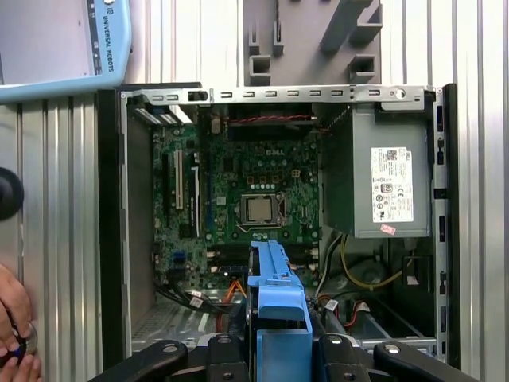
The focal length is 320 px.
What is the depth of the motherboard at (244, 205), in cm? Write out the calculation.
Physical span: about 24.1 cm
Endpoints: (154, 205), (318, 205)
Span in the image = 318 - 154 = 164 px
Distance = focal length * physical span / span in the image = 320 * 24.1 / 164 = 47.0 cm
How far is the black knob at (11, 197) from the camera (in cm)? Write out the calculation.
Physical span: about 6.9 cm
Endpoints: (11, 172), (11, 216)
Span in the image = 216 - 172 = 44 px
Distance = focal length * physical span / span in the image = 320 * 6.9 / 44 = 50.2 cm
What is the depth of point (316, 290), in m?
0.464
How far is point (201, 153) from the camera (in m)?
0.405
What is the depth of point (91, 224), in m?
0.483
